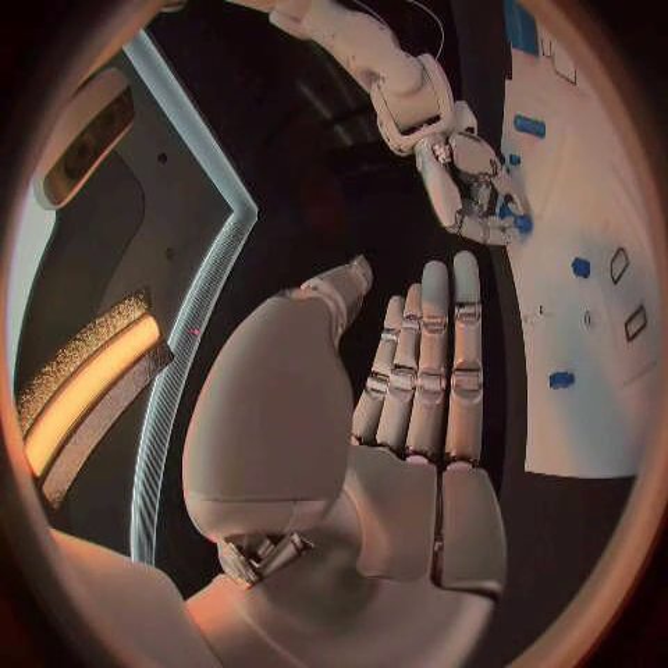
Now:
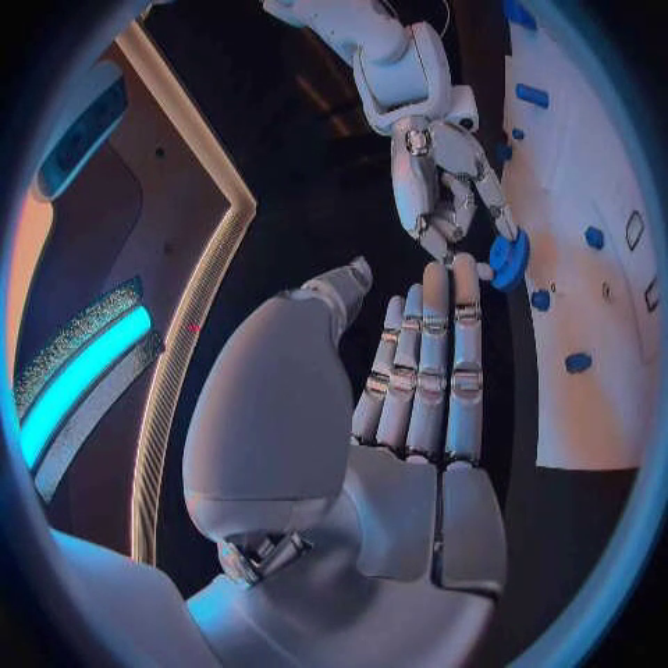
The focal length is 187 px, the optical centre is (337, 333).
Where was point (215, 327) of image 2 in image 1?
[216, 333]
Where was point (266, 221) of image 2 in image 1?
[267, 228]
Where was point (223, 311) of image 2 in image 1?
[224, 316]
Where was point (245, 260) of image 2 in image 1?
[247, 267]
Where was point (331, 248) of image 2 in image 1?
[332, 257]
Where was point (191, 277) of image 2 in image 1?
[192, 282]
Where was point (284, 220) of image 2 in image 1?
[285, 228]
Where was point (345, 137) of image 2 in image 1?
[348, 146]
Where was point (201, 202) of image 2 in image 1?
[202, 208]
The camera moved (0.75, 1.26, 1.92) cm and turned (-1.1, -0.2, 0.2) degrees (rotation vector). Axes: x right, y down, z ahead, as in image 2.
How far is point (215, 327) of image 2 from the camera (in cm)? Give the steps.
Same point in image 1: (216, 333)
Lens distortion: too large to triangulate
Depth ≈ 120.4 cm
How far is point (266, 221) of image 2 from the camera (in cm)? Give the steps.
Same point in image 1: (267, 228)
Lens distortion: too large to triangulate
Depth ≈ 137.4 cm
